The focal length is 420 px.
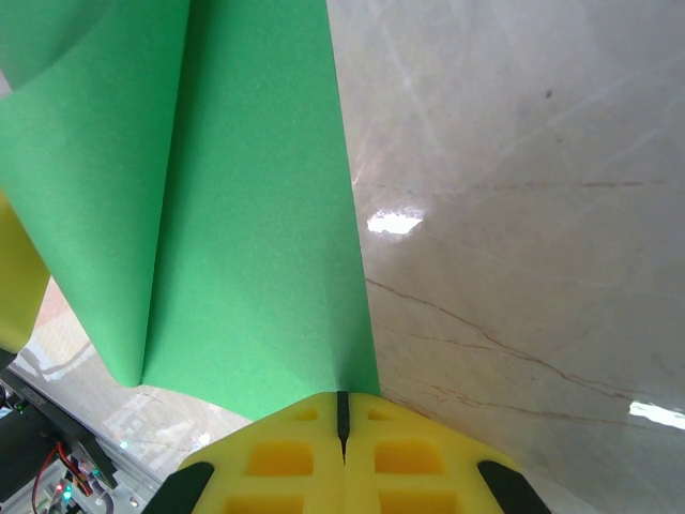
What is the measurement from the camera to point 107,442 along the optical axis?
12.49 inches

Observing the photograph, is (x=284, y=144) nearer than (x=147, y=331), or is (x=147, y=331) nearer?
(x=284, y=144)

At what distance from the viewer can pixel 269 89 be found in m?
0.061

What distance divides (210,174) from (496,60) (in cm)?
5.3

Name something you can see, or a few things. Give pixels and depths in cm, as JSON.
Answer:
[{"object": "sheet", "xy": [247, 215], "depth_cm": 7.8}]

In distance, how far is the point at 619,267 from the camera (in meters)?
0.047

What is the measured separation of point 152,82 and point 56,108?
0.045 ft

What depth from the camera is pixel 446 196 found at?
5.5 centimetres

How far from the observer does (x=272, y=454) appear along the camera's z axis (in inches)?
2.81

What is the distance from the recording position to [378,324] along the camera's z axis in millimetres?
75

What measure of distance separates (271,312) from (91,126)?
1.88 inches

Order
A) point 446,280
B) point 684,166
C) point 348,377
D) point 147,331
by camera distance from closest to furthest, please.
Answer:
point 684,166 → point 446,280 → point 348,377 → point 147,331

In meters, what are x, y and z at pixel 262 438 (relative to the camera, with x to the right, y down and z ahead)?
(-0.013, 0.030, 0.071)

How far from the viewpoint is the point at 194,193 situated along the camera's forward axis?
0.083 meters

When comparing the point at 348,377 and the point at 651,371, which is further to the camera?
the point at 348,377

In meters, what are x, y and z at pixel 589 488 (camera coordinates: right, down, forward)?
(0.040, 0.037, 0.067)

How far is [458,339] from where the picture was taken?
67 mm

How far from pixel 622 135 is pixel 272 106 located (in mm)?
45
